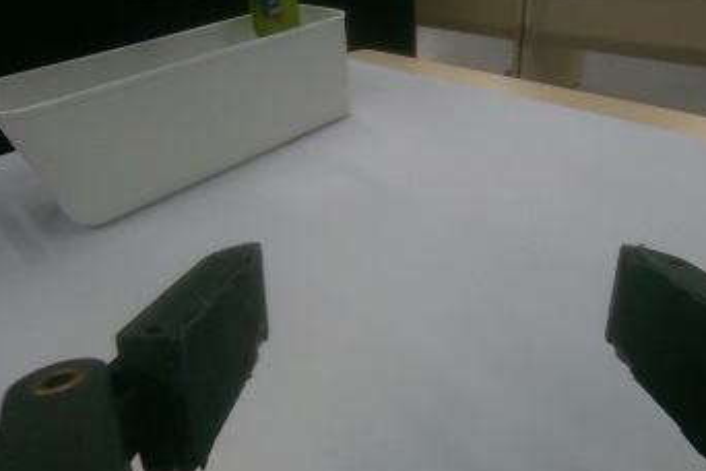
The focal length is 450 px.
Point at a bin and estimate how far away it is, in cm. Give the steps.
Location: (176, 114)
Opposite edges: (23, 158), (347, 74)
Size in the image = sqrt((347 - 23)**2 + (158 - 74)**2) = 335 px
Real size ~ 25.8 cm
Distance from the camera = focal length * real size / size in the image = 450 * 25.8 / 335 = 34.7 cm
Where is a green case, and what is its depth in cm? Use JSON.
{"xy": [273, 11], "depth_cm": 39.9}
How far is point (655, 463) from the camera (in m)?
0.17
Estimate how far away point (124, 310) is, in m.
0.26
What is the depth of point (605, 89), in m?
2.17
